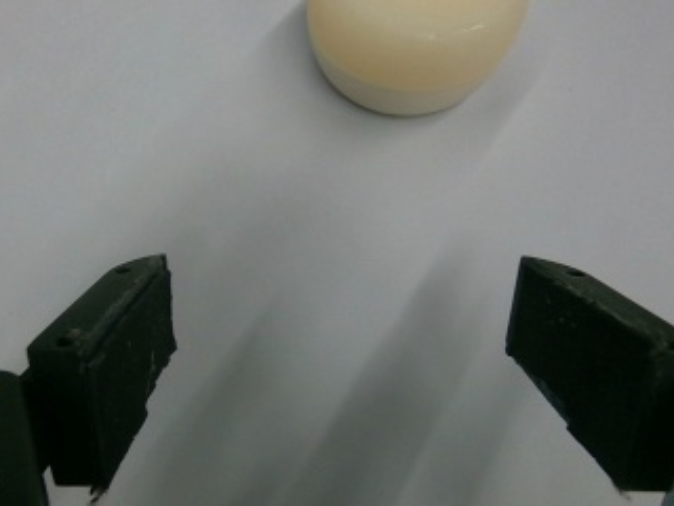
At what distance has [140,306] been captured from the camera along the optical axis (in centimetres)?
7.6

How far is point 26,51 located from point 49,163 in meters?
0.050

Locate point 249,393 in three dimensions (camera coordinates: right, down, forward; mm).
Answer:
(-25, 39, 126)

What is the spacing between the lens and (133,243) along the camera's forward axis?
139 millimetres

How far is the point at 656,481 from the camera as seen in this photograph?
7.1cm

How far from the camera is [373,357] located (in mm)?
131

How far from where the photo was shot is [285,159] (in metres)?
0.151

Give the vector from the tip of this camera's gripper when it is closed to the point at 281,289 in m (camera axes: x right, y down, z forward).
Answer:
(-0.017, 0.003, 0.022)

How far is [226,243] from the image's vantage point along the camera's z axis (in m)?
0.140

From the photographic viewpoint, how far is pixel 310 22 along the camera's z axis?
0.142m

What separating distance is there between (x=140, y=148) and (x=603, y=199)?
0.152 metres

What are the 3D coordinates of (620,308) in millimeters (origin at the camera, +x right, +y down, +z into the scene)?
(45, 9, 76)

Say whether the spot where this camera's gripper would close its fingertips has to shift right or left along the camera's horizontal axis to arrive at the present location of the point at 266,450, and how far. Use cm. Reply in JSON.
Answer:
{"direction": "left", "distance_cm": 2.0}

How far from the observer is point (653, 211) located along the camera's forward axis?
15.1cm

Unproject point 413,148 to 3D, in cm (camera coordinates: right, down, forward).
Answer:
(2.5, -3.5, 15.4)

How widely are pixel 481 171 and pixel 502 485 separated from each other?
0.093 metres

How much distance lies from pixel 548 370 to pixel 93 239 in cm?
12.9

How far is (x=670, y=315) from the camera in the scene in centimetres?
14.0

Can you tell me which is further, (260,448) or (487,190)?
(487,190)

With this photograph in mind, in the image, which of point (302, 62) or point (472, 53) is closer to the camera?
point (472, 53)

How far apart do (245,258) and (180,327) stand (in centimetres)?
2.8

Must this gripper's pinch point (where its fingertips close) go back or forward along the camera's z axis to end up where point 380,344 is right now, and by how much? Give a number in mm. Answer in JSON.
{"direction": "forward", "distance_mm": 19}

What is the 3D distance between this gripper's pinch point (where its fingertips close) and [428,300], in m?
0.036

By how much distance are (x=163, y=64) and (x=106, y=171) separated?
46 millimetres

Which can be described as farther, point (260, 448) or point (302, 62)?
point (302, 62)
